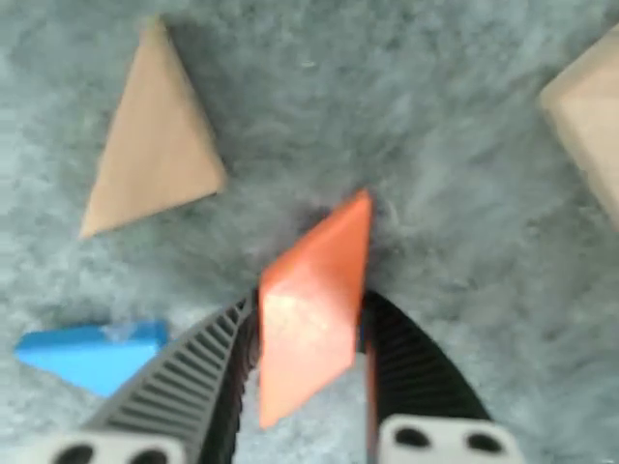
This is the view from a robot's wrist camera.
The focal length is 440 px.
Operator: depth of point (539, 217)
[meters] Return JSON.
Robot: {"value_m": 0.106}
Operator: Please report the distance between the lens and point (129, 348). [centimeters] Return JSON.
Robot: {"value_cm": 10.6}
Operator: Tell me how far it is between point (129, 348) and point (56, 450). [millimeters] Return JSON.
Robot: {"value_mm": 39}
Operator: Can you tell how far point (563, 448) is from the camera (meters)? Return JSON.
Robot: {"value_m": 0.164}
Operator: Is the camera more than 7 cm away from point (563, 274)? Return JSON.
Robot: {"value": true}
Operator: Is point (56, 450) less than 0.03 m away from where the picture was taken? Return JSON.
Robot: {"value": false}
